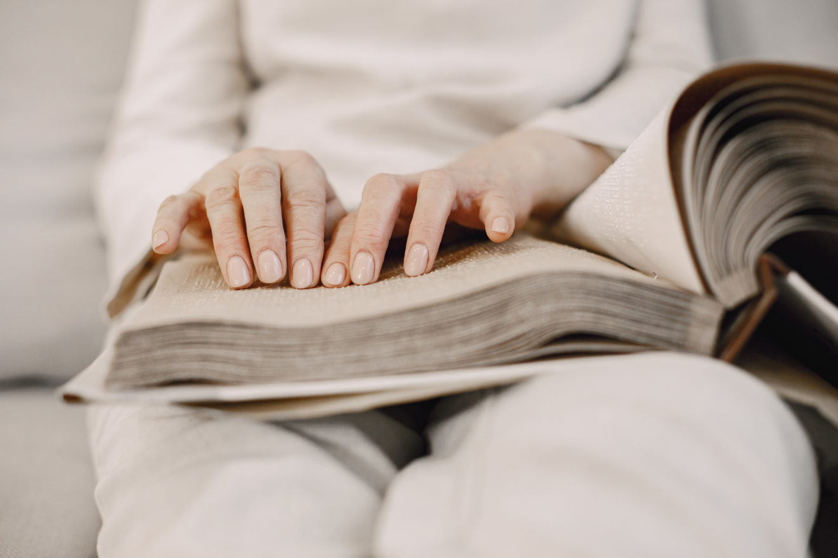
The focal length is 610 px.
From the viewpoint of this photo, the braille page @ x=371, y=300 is 10.9in away.
